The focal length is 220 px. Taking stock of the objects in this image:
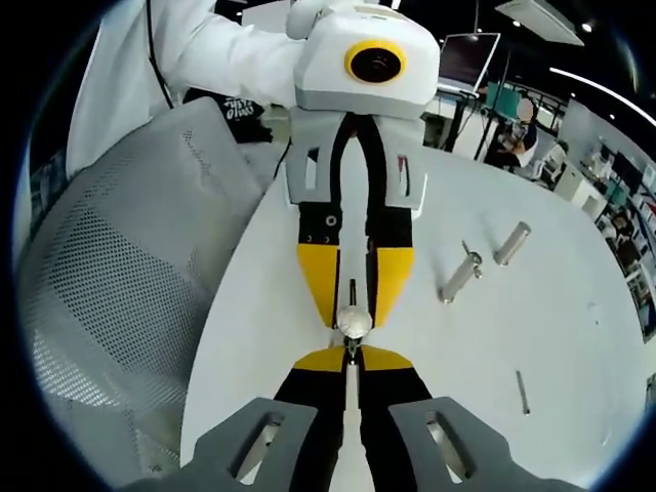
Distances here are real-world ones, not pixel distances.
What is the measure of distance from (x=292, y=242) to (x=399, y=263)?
0.148 m

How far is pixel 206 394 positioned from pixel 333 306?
0.134 m

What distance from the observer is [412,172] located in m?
0.115

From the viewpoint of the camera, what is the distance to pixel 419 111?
0.101 meters

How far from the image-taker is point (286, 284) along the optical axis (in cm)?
19.8

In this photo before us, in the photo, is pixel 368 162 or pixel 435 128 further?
pixel 435 128

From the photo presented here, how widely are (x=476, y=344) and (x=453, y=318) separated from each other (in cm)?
3.7

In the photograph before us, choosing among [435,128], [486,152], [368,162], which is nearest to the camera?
[368,162]

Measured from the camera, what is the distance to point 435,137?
2.178 metres

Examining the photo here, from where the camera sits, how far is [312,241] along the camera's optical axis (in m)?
0.107

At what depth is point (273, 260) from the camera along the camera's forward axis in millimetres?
215

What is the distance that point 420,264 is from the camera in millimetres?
224

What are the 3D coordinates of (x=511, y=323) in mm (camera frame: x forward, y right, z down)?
(176, 190, 80)

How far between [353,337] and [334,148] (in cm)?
10.5

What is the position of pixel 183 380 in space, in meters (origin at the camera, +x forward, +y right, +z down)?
(0.163, -0.176, 0.145)

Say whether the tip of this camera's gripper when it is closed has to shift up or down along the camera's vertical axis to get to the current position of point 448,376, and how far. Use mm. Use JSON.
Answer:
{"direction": "down", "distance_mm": 44}

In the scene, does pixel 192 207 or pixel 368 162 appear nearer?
pixel 368 162

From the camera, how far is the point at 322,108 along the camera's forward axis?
0.341 feet

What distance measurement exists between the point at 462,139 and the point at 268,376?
2211 millimetres

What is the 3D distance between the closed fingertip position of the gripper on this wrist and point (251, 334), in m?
0.087

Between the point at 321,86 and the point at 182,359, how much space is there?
26.9cm

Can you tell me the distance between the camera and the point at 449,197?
1.061 feet

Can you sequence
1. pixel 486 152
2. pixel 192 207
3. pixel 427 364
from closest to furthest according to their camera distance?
pixel 427 364 < pixel 192 207 < pixel 486 152

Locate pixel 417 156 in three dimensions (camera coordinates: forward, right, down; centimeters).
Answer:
(11.6, 4.6, -5.7)

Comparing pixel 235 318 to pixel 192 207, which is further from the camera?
pixel 192 207

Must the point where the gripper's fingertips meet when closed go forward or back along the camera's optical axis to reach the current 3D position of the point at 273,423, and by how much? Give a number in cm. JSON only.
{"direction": "back", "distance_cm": 7.7}

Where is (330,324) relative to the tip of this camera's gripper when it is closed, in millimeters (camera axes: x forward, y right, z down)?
(-13, -9, -23)
